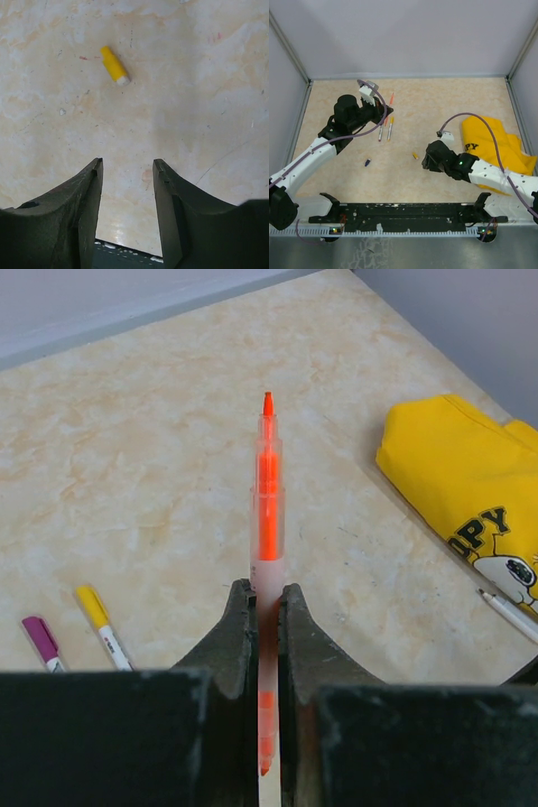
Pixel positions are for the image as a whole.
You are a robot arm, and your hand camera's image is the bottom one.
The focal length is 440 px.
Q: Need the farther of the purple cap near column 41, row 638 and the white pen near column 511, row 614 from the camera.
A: The white pen is farther.
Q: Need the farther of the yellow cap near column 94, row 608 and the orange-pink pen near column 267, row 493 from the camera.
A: The yellow cap is farther.
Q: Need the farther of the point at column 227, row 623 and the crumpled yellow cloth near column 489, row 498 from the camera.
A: The crumpled yellow cloth near column 489, row 498 is farther.
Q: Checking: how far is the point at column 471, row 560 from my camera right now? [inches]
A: Maybe 19.2 in.
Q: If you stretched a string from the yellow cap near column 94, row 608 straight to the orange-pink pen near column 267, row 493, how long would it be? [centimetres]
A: Best guess: 30.8 cm.
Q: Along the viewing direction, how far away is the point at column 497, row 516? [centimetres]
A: It's about 47.6 cm away.
